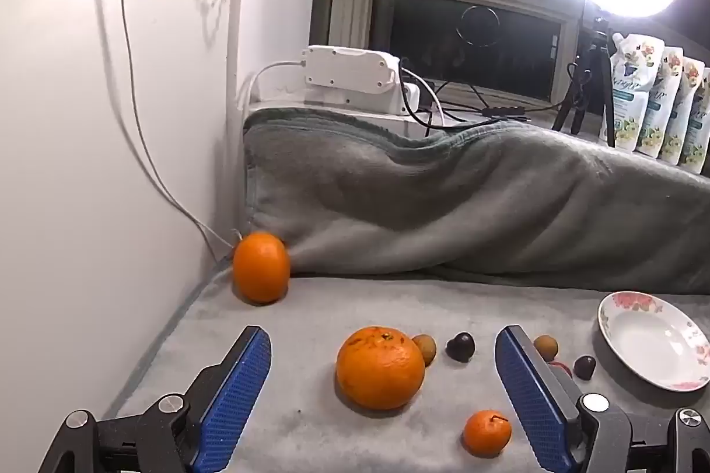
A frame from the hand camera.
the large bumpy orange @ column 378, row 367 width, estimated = 0.070 metres
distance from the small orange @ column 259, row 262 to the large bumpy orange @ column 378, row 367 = 0.173 metres
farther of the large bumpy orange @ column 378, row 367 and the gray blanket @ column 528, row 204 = the gray blanket
